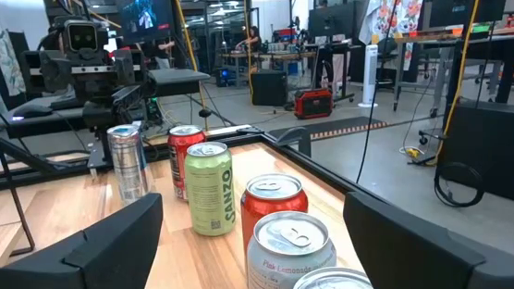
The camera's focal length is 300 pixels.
### How far should the hand move laterally to line up with the red can at 187,135?
Left: 0.078 metres.

### How far should the hand move laterally to line up with the pale can at 207,164?
Left: 0.038 metres.

### Approach-axis distance from fingertips to the red can at 187,135, please.
0.365 metres.

